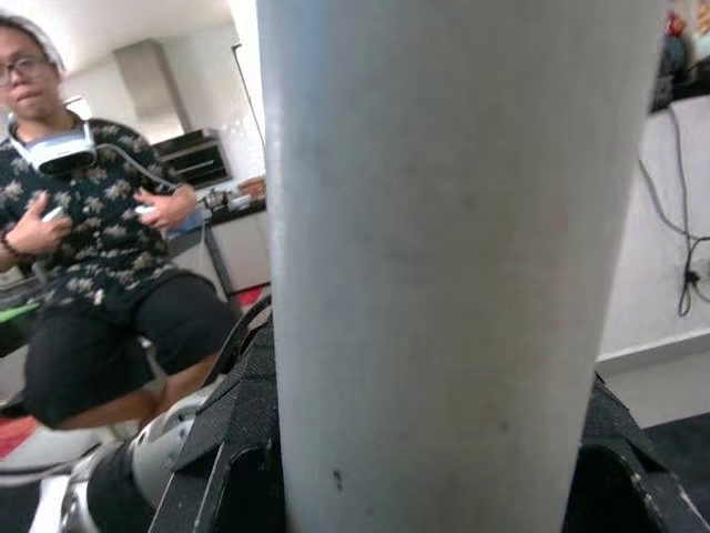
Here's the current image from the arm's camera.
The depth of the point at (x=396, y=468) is 56 millimeters.
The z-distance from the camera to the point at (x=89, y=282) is 1161 millimeters.
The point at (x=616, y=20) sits 45 millimeters from the camera.
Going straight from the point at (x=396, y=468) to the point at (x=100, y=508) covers 275 millimeters.
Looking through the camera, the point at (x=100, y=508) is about 256 millimeters away.
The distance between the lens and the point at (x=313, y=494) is 58 millimeters.
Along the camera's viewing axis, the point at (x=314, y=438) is 57 millimeters out.
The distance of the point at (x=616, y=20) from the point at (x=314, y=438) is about 58 millimeters.
